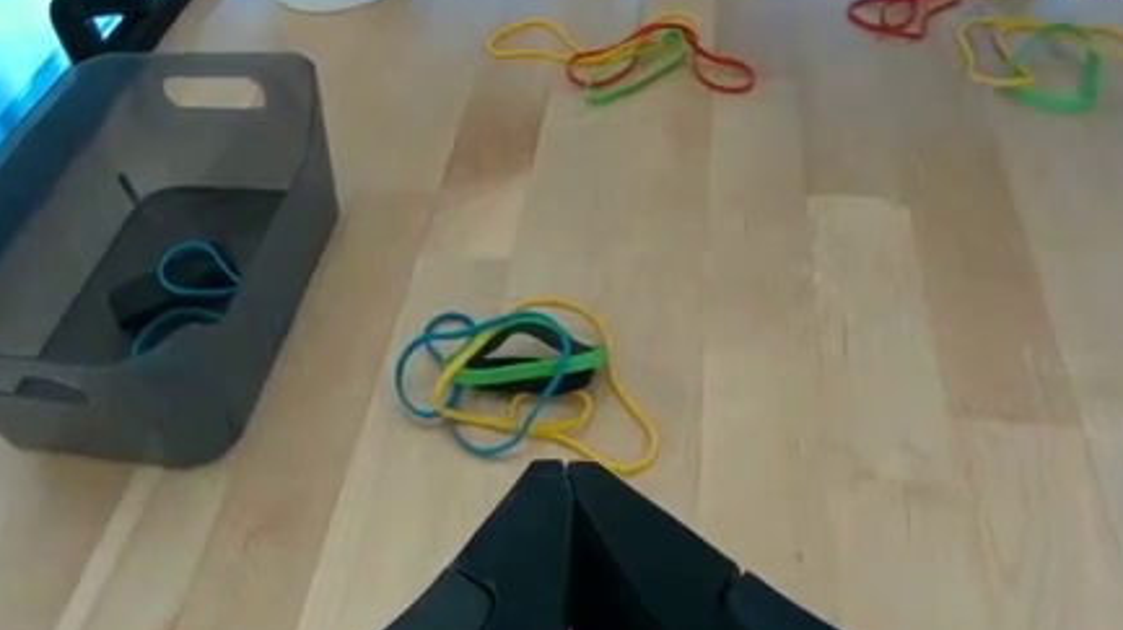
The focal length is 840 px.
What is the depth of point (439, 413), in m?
0.358
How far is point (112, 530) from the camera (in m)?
0.344
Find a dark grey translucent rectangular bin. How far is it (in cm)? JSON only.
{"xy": [128, 172], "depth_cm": 46.6}
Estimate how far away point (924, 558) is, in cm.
29.6
